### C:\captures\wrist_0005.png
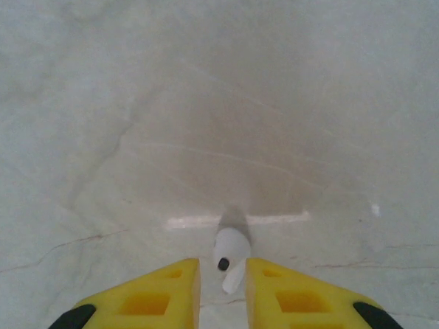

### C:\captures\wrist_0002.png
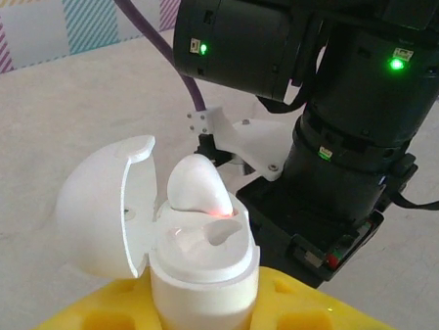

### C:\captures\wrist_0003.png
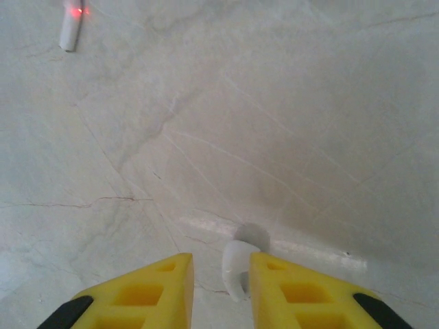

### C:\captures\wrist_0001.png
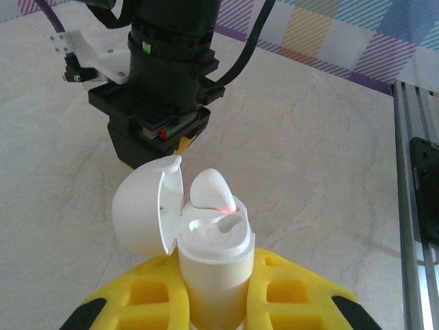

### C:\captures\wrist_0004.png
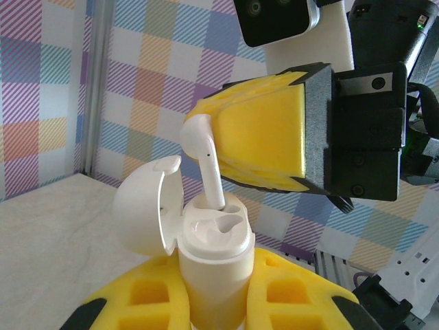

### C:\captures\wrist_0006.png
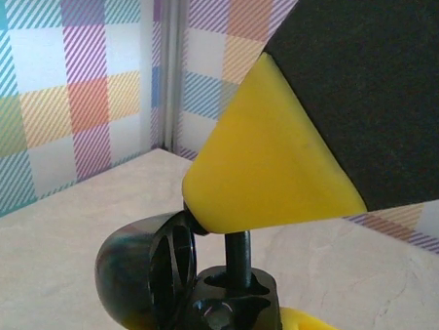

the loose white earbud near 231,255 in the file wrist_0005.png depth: 0.109 metres
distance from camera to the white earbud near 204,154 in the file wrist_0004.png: 0.084 metres
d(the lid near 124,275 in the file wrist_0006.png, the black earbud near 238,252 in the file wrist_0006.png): 0.031 metres
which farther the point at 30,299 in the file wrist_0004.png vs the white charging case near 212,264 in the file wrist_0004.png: the point at 30,299 in the file wrist_0004.png
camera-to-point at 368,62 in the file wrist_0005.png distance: 0.083 metres
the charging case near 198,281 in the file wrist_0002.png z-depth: 0.066 metres
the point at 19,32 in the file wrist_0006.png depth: 0.548 metres
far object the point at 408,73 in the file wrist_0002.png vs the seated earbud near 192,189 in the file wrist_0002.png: the point at 408,73 in the file wrist_0002.png
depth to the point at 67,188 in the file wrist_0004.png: 0.714 metres
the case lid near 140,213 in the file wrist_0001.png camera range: 0.062 metres
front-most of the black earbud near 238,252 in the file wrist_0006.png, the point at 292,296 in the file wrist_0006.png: the black earbud near 238,252 in the file wrist_0006.png
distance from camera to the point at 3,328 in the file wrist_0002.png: 0.267 metres
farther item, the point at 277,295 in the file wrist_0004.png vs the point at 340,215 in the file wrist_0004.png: the point at 340,215 in the file wrist_0004.png
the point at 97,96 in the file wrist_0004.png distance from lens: 0.777 metres
